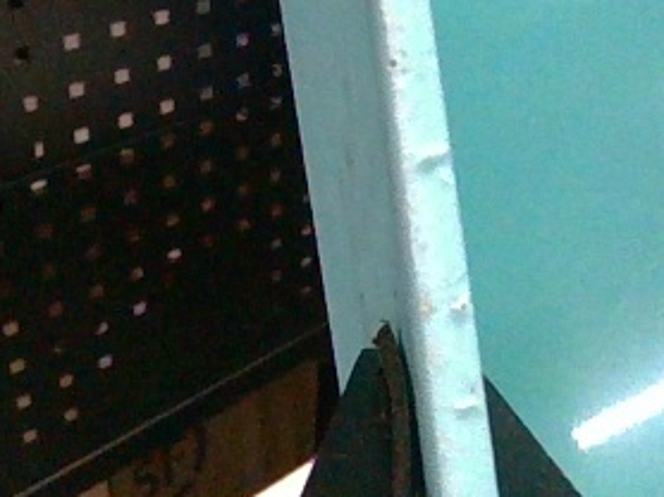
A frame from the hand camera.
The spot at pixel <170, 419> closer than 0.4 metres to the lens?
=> no
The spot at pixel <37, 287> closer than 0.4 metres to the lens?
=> no
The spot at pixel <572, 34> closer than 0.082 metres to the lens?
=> no
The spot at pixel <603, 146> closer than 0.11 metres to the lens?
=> no
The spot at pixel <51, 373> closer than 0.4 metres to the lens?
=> no
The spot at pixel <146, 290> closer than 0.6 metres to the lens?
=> no
